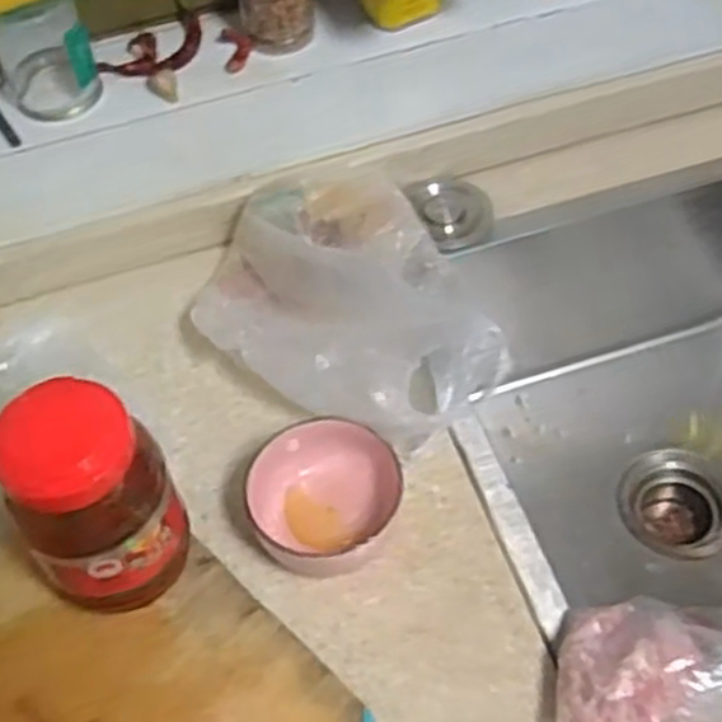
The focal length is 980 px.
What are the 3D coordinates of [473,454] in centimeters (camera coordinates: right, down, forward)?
(8.2, 6.8, 71.6)

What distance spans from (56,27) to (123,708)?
48.3 centimetres

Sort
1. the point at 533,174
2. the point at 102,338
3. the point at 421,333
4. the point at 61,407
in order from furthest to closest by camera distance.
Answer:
the point at 533,174
the point at 102,338
the point at 421,333
the point at 61,407

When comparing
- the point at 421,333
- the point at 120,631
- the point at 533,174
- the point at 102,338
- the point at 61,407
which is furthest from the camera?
the point at 533,174

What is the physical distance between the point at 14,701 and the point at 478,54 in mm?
609

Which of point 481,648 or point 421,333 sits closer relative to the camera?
point 481,648

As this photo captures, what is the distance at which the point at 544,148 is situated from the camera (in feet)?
2.89

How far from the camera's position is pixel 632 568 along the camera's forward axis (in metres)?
0.89

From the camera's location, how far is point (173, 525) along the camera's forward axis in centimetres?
60.6

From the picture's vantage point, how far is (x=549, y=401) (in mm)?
991

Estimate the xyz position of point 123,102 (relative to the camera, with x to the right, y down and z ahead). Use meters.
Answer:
(-0.186, -0.203, 0.756)

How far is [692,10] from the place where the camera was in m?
0.85

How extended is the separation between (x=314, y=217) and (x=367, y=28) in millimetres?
161

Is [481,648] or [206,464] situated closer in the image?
[481,648]

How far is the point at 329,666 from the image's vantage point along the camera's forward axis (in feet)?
2.06

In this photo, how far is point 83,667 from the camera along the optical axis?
61.9cm

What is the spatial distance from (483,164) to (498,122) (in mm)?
40

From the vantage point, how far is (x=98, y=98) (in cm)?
76.8

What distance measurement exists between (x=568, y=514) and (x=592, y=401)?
0.13 meters

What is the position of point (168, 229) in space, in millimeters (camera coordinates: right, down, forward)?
(-167, -114, 839)

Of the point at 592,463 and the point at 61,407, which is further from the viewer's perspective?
the point at 592,463

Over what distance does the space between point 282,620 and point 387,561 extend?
81 mm

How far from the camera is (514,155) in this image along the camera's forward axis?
882 mm
